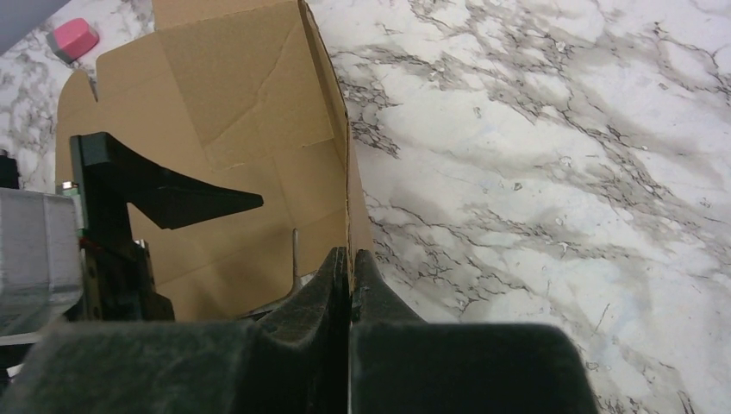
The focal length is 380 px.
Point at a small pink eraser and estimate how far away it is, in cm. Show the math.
Pixel: (74, 38)
Opposite edges: (53, 52), (91, 27)
Size in pixels = √((91 − 53)² + (52 − 27)²) = 45 px
True size ≈ 5.4 cm
Distance = focal length × true size ÷ size in pixels = 380 × 5.4 ÷ 45 = 45.6 cm
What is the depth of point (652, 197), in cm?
27.9
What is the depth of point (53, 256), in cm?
12.6
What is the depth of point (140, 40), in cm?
44.9
